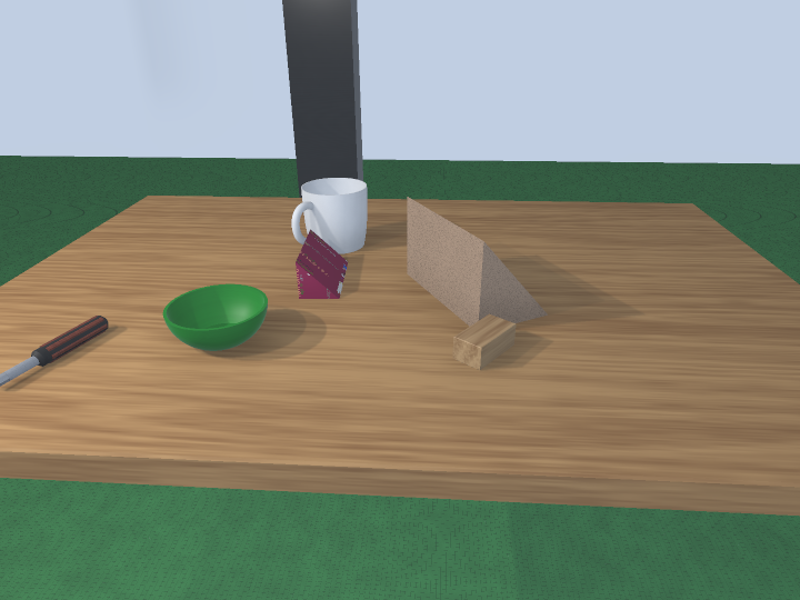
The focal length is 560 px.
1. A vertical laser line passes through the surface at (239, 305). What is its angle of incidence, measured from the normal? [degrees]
59
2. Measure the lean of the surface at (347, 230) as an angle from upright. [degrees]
5
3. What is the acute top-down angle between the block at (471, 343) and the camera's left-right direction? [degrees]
49
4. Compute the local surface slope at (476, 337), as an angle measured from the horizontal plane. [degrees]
0
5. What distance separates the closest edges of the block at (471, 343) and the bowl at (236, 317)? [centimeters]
17.7
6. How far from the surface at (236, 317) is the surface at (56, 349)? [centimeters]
15.9
